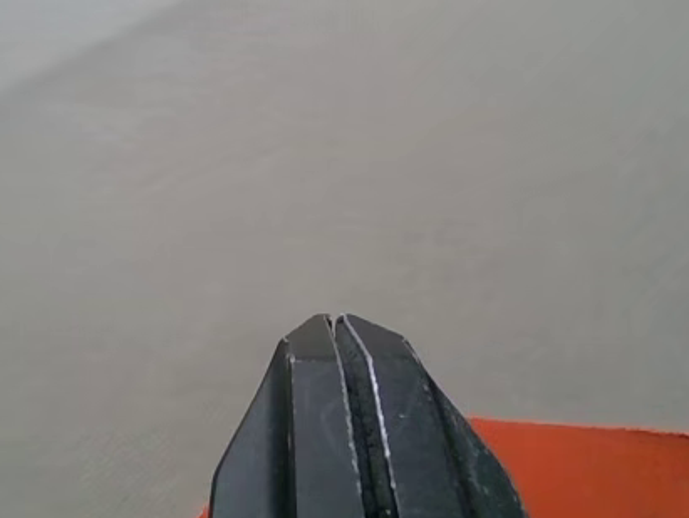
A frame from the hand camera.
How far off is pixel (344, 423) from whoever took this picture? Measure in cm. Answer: 6.8 cm
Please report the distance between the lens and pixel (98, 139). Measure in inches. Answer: 5.0 in
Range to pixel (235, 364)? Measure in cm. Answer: 10.6 cm
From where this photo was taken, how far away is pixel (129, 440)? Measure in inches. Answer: 3.7 in
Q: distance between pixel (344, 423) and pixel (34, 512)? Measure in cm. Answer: 5.0 cm
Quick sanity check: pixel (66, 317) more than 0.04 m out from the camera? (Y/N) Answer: Y
